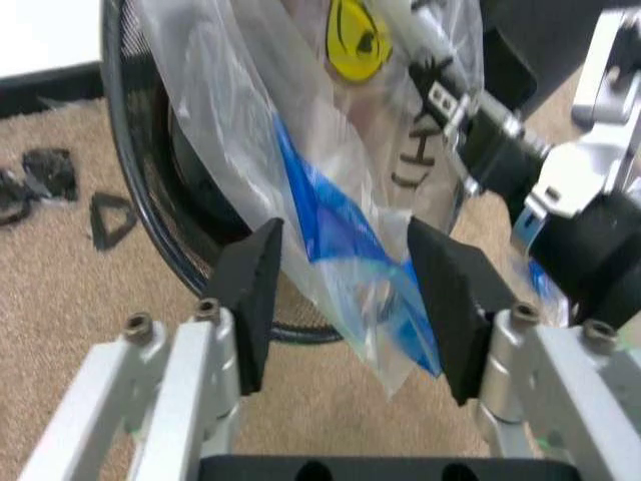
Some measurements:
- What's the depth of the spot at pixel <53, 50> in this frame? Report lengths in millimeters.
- About 423 mm.
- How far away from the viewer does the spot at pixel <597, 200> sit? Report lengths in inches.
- About 6.8 in.
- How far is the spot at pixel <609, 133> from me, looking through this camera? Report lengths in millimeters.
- About 175 mm.
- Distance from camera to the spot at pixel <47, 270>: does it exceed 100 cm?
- No.
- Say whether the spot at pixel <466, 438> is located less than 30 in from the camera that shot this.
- Yes.
